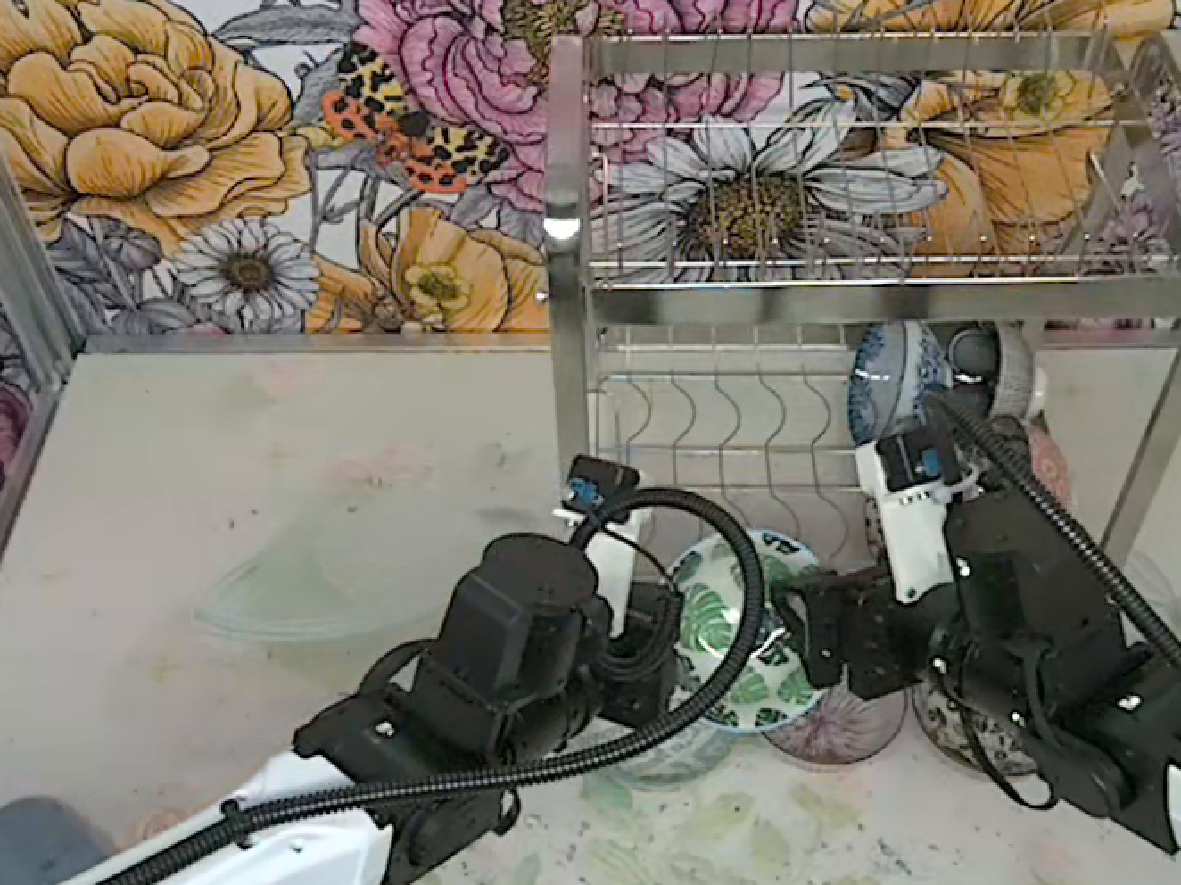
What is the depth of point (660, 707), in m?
0.73
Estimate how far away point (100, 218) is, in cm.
116.0
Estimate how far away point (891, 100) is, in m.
1.08
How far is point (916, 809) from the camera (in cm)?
95.5
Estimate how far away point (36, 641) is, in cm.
102.1
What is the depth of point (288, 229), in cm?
116.7
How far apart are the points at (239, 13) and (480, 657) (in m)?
0.63
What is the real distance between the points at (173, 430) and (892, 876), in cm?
69.5
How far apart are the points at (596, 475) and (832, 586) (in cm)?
14.7
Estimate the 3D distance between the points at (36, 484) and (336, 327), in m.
0.29
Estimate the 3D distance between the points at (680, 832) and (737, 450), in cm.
32.3
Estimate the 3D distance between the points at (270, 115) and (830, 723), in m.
0.64
